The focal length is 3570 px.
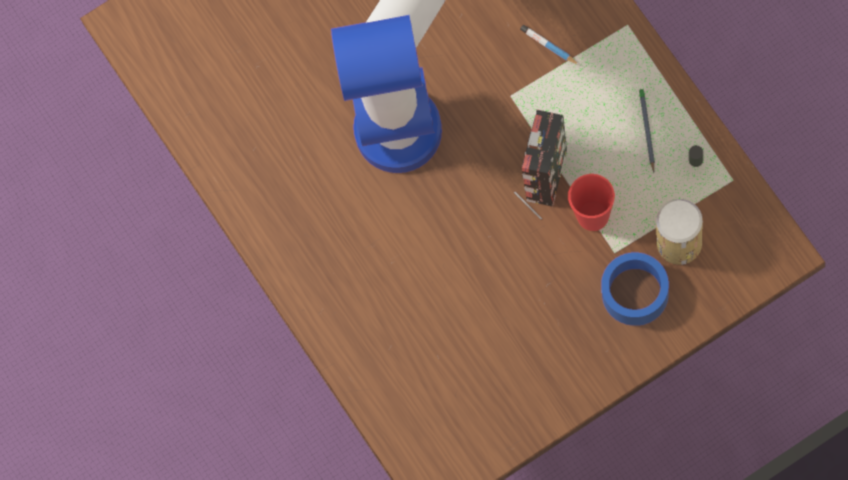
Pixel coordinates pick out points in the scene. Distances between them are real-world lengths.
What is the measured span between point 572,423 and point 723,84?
3.320 ft

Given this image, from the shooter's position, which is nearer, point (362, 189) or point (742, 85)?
point (362, 189)

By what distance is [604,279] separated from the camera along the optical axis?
5199 mm

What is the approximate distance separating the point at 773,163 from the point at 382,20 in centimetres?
133.4

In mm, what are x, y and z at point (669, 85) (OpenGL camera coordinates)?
(366, 230, -5327)

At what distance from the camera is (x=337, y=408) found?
5892mm

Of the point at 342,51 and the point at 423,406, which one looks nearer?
the point at 342,51

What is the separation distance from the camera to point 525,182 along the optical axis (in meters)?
5.199

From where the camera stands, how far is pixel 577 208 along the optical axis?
525.5 cm

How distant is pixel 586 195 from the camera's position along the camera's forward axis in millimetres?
5253

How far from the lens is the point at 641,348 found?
521.5cm

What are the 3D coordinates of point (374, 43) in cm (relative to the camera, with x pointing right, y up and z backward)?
(-6.6, 26.2, -476.7)

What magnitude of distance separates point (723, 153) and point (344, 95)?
2.448ft

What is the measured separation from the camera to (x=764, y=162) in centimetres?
596.1

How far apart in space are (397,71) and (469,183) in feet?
1.847

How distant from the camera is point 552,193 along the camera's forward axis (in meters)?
5.239

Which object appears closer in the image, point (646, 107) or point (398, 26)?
point (398, 26)
